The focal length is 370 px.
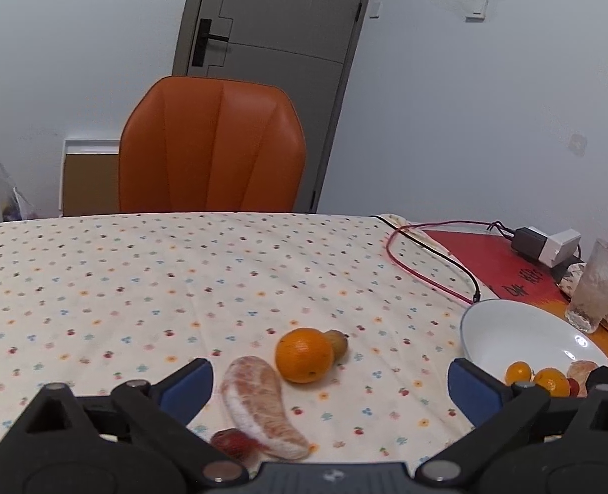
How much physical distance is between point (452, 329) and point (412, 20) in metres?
1.473

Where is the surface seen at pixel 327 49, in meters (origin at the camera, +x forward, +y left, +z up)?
(1.748, -0.106, 1.031)

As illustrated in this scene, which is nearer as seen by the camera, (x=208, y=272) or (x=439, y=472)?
(x=439, y=472)

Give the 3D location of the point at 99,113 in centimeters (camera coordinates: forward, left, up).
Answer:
(151.4, 98.6, 64.9)

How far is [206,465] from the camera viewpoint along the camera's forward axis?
6.0cm

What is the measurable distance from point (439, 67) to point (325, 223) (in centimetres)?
102.9

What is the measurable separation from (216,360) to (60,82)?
1767 mm

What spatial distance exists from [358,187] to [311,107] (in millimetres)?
527

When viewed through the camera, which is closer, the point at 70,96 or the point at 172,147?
the point at 172,147

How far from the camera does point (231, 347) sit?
0.971ft

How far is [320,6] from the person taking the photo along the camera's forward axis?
63.46 inches

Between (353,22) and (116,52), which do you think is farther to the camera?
(353,22)

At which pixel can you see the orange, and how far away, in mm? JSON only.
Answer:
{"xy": [305, 355], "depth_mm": 258}

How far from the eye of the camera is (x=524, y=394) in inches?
3.16

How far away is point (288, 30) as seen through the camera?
5.356 feet

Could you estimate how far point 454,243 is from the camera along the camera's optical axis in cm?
61.3

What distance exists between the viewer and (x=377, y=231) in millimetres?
575

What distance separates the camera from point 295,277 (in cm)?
41.2
